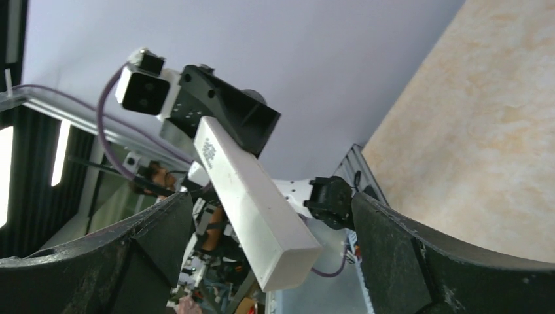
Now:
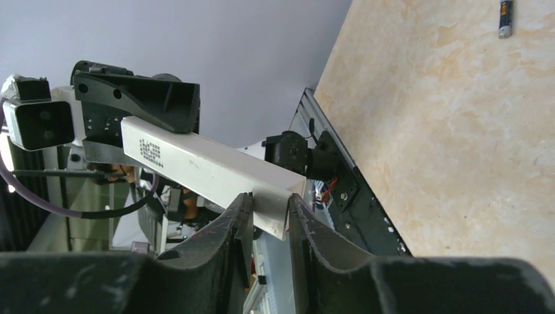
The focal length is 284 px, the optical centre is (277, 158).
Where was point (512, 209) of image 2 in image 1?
out of view
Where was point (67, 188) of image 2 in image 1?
[100, 193]
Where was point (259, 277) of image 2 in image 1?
out of view
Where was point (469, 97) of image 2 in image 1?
[533, 173]
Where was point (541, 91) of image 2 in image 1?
out of view
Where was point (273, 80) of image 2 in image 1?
[326, 130]
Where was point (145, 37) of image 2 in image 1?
[223, 71]
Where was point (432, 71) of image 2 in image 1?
[494, 145]
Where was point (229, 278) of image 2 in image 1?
on the gripper
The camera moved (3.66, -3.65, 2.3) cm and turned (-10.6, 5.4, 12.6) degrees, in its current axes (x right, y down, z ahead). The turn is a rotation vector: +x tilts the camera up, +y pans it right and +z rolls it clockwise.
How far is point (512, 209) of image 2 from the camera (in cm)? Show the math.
In image 1: out of view, so can't triangulate
Depth ≈ 26.9 cm
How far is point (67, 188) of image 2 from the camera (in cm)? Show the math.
In image 1: (100, 193)
Lens distortion: small
Corrected for the turn = (100, 193) rotated by (10.6, -5.4, -12.6) degrees = (71, 184)
Disparity in x = 71 − 67 = 4 px, too small to triangulate
Depth ≈ 392.4 cm
